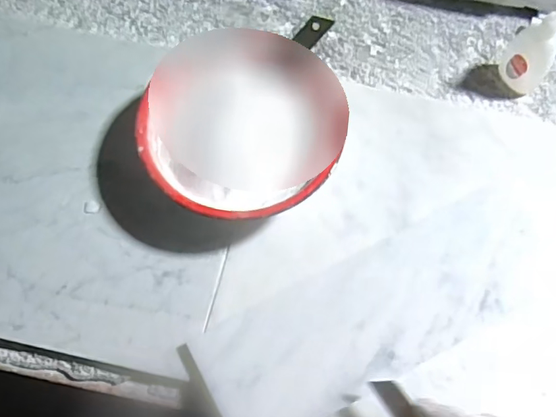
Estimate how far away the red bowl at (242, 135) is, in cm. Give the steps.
Edge pixels: (135, 123), (348, 123)
True size ≈ 17.9 cm
Apparent size = 348 − 135 = 213 px
Focal length ≈ 510 px
Distance = focal length × true size ÷ apparent size = 510 × 17.9 ÷ 213 = 42.9 cm
